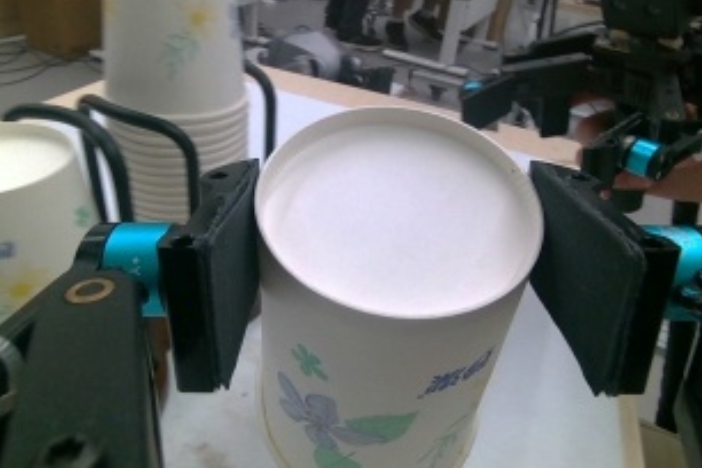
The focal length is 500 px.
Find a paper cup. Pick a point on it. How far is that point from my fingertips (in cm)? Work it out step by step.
Where the fingertips would meet: at (391, 225), depth ≈ 11.4 cm
Paper cup: at (398, 207), depth ≈ 9.7 cm
Ahead = object depth − fingertip depth = 9.7 − 11.4 = -1.7 cm
Right of the fingertips ≈ 0.0 cm
Down from the fingertips ≈ -0.5 cm
Distance = √(ahead² + right² + down²) = √((-1.7)² + 0.0² + (-0.5)²) = 1.8 cm
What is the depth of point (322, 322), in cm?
8.4
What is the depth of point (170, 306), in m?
0.075
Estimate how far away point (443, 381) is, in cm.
9.0
